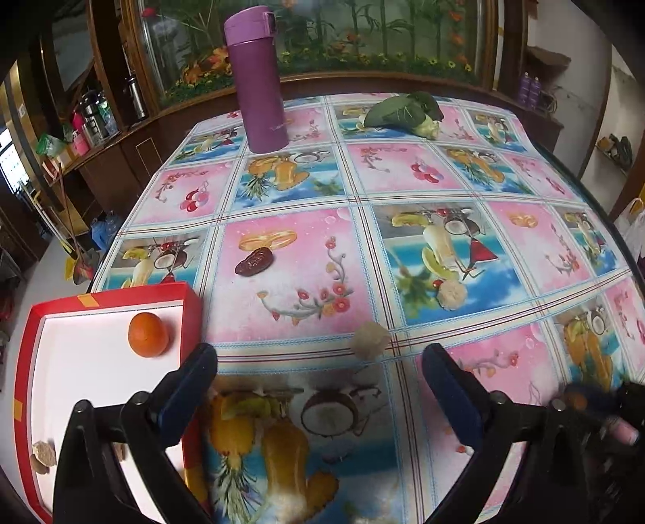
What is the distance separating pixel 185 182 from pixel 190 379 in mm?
316

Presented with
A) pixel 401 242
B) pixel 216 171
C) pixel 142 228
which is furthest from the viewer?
pixel 216 171

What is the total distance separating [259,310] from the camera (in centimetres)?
18.1

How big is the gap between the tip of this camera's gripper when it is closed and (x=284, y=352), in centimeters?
4.2

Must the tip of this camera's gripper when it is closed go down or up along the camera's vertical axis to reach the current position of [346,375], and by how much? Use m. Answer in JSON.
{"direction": "down", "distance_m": 0.030}

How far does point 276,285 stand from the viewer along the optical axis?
0.634 ft

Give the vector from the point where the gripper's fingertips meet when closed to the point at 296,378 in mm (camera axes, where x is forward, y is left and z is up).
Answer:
(18, 14, -33)

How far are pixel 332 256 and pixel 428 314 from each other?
90 millimetres

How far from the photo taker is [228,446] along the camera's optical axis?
122 mm

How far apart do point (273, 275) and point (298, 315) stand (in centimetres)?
4.2

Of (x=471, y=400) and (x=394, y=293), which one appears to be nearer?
(x=471, y=400)

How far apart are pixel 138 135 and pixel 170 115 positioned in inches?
8.23

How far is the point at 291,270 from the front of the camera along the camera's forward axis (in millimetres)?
201

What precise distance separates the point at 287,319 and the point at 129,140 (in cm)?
140.7

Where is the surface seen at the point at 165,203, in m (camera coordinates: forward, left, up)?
(0.277, 0.206, 0.093)

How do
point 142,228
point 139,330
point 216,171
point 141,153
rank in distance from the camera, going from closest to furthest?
point 139,330 → point 142,228 → point 216,171 → point 141,153

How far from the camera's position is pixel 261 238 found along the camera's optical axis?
0.23m

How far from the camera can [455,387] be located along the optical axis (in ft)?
0.25

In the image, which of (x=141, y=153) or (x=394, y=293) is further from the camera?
(x=141, y=153)

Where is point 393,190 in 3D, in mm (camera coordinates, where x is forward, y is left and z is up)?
(255, -81, 91)

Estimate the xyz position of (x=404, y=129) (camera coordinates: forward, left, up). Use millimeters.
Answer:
(360, -146, 248)

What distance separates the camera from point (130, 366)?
144mm

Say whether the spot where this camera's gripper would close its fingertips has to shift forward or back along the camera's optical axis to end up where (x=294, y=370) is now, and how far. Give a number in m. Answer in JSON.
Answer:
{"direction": "forward", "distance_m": 0.022}

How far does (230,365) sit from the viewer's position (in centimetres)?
15.6

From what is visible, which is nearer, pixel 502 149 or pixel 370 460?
pixel 370 460

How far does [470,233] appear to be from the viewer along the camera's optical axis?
0.691 feet

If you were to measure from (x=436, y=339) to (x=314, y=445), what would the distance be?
10.7cm
